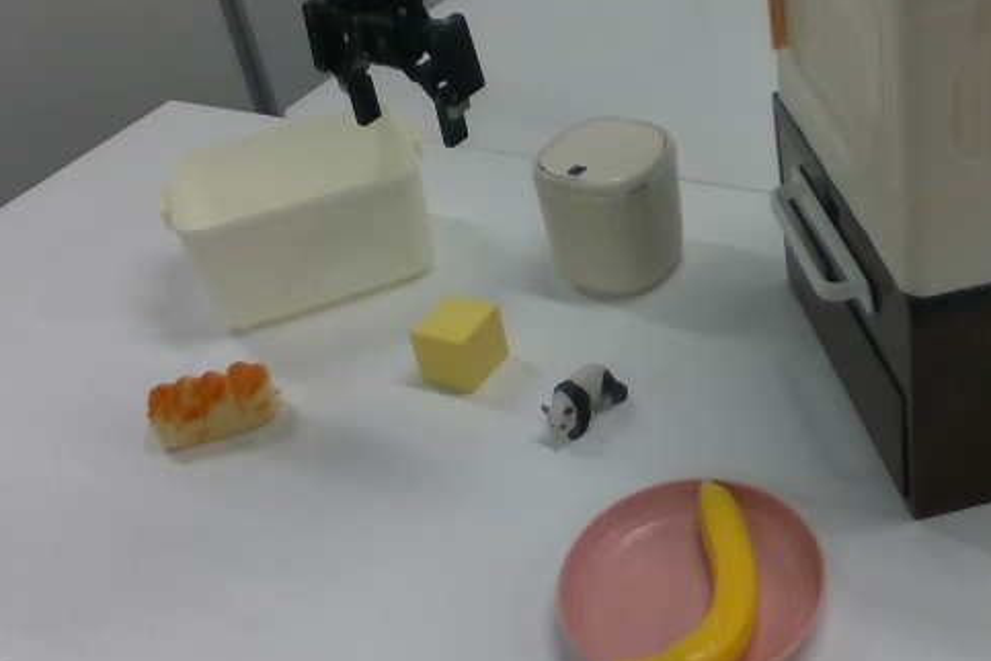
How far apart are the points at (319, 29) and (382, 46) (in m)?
0.07
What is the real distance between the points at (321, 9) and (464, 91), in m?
0.14
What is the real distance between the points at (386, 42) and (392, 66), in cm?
2.9
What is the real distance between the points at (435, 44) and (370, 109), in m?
0.13
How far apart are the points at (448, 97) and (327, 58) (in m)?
0.12
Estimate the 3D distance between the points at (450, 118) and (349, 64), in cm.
9.0
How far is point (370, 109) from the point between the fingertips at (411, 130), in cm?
4.4
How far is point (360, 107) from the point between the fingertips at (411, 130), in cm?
4.7
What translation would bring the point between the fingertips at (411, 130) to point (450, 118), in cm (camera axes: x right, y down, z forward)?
3.8, -0.5, -4.5
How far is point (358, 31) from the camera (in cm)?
91.7
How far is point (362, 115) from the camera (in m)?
0.99
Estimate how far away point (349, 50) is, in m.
0.94
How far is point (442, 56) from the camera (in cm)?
88.9
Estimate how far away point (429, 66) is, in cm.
91.7
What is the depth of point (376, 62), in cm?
93.6
